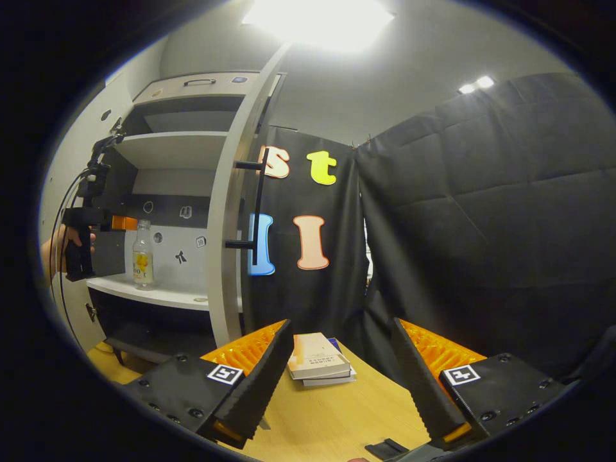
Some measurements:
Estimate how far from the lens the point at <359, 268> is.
107.5 centimeters

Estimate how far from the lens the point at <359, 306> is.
104.5 centimeters

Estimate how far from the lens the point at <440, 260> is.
66.0 centimeters

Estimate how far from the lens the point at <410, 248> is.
82.1 centimeters

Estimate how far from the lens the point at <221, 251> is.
18.8 centimeters

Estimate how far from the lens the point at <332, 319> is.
98.7 centimeters

